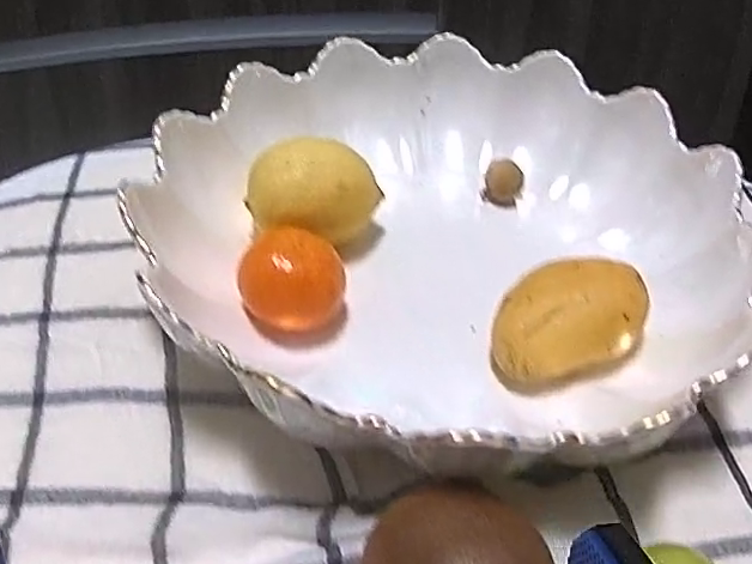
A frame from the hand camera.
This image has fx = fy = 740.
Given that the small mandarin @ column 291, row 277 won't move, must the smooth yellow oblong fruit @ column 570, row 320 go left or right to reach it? left
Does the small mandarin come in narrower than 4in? yes
